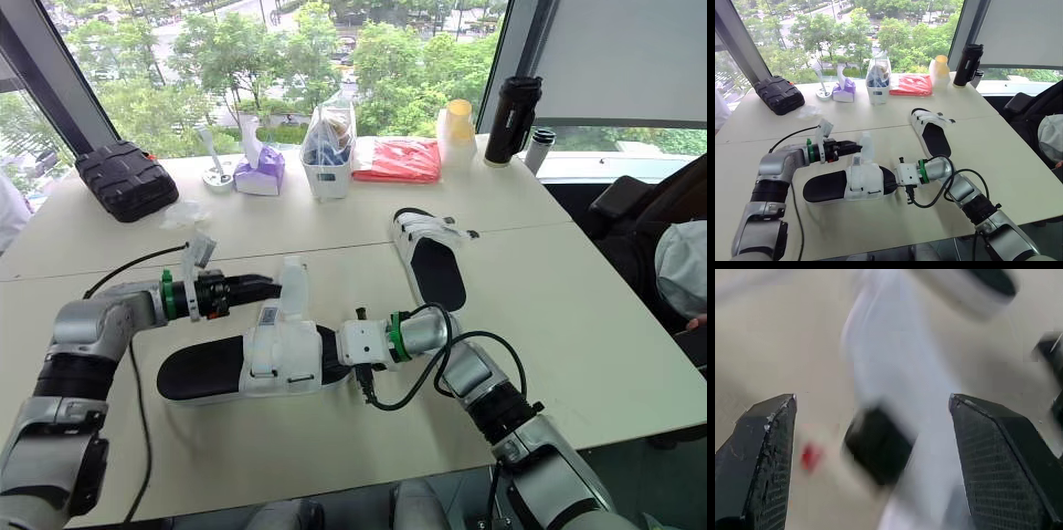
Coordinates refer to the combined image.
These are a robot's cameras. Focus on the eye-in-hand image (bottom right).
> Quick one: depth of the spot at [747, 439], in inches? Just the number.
3
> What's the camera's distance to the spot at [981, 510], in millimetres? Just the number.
86
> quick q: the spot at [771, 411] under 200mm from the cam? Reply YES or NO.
YES.
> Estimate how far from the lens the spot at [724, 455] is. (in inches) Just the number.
3
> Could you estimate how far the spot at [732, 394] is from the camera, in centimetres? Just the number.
14
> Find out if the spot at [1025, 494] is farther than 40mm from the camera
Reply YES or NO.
YES.
